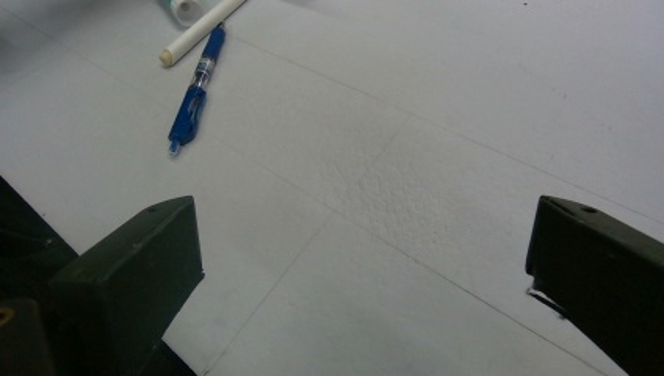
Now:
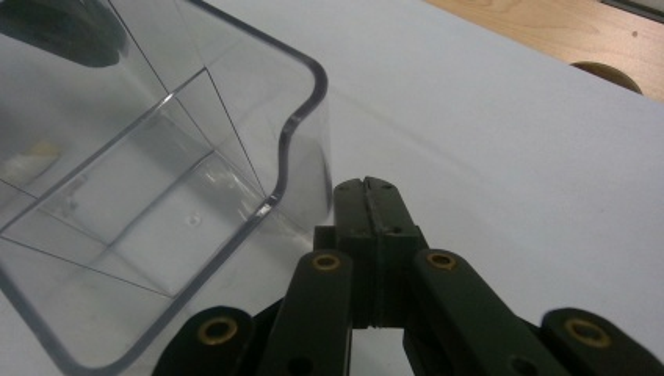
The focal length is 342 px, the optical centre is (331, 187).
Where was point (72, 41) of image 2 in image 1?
moved
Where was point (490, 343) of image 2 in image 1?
on the gripper
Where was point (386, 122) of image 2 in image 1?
out of view
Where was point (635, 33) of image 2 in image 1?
out of view
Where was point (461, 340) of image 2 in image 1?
on the gripper
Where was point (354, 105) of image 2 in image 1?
out of view
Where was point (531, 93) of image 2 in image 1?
out of view
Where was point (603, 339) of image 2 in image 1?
on the gripper
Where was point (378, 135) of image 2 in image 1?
out of view
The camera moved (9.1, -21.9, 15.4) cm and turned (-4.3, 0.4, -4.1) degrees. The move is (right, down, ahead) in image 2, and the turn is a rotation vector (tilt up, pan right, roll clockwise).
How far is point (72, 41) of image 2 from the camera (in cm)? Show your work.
In image 1: it moved, so can't triangulate
Depth by eye ≈ 14.0 cm
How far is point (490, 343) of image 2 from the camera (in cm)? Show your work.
In image 1: it moves with the camera, so can't triangulate
Depth by eye ≈ 5.0 cm
